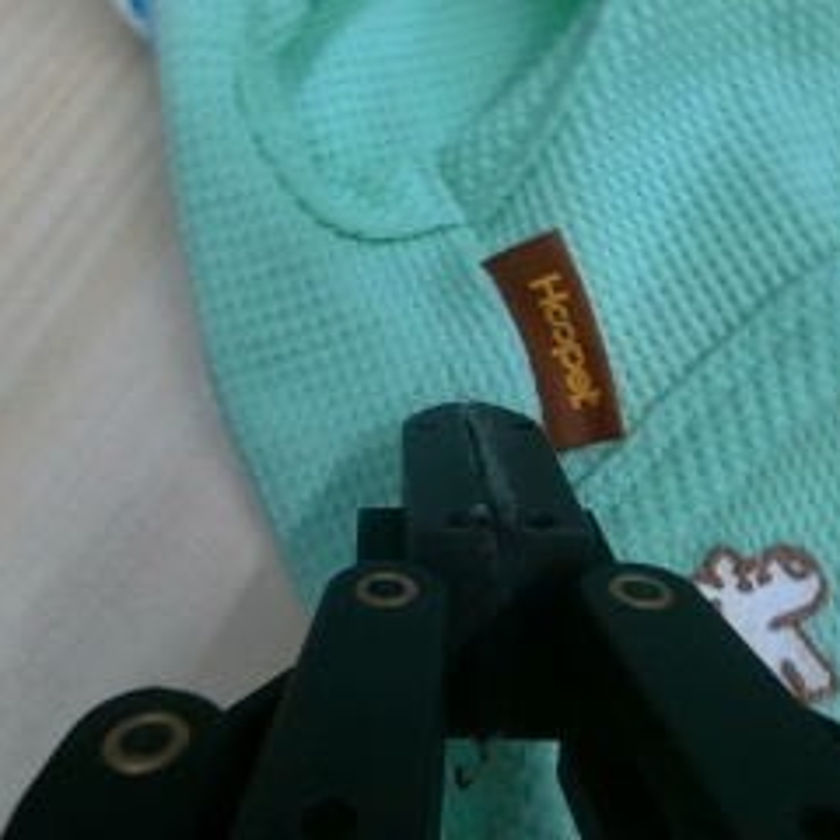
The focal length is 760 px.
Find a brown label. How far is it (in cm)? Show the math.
Position in the image: (554, 330)
Endpoints: (522, 245), (597, 441)
Size in the image = sqrt((597 - 522)^2 + (441 - 245)^2) = 210 px
Actual size: about 2.8 cm
Depth = focal length * actual size / size in the image = 760 * 2.8 / 210 = 10.1 cm
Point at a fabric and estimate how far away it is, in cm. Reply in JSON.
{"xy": [740, 264], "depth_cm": 9.9}
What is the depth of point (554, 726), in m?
0.077
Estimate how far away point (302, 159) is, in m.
0.108
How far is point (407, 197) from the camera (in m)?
0.107
